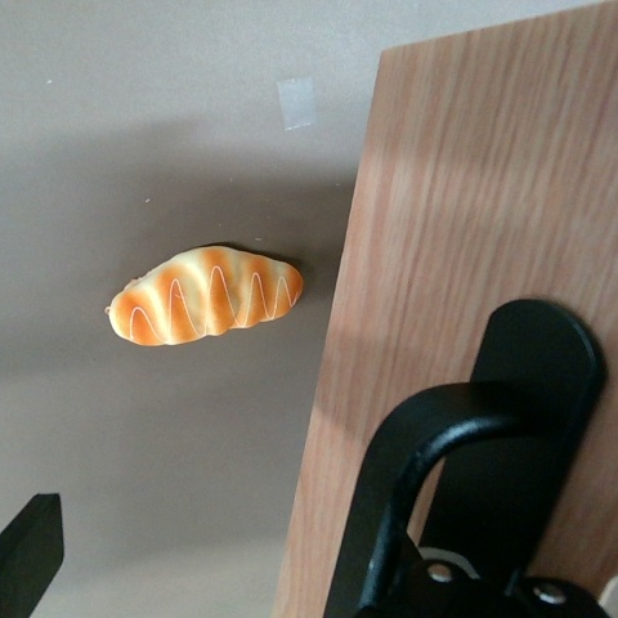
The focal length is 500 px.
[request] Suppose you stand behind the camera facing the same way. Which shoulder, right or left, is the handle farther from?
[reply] Left.
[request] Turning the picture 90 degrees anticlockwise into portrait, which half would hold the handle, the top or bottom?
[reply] Top.
